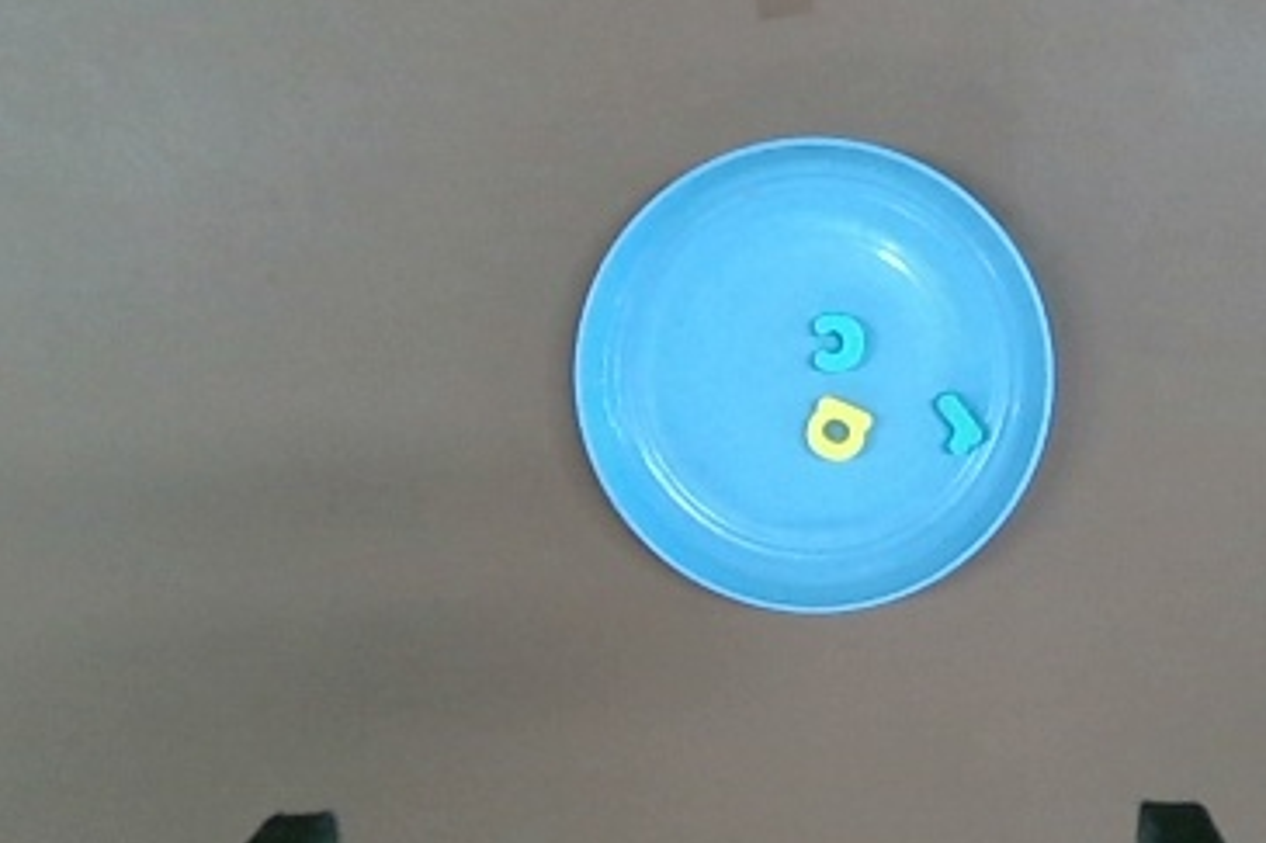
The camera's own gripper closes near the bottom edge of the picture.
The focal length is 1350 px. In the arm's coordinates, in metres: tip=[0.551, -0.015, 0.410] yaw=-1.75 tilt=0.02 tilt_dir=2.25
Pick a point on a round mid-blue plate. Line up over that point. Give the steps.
Round mid-blue plate: pixel (809, 341)
Going straight down, the gripper lands at: (822, 376)
Error right in the image: about -0.005 m
Error up in the image: about 0.014 m
Image right, in the arm's axes = (cos(yaw), sin(yaw)) = (cos(-1.75), sin(-1.75)) = (-0.178, -0.984)
Image up, in the arm's axes = (-sin(yaw), cos(yaw)) = (0.984, -0.178)
Move = error right * image right + error up * image up = -0.005 * (-0.178, -0.984) + 0.014 * (0.984, -0.178) = (0.015, 0.002) m
Goal = tip + move = (0.551, -0.015) + (0.015, 0.002) = (0.566, -0.013) m
Length of the move = sqrt(0.015^2 + 0.002^2) = 0.015 m
Lined up before the move (within 0.02 m)? 0.015 < 0.02, so yes
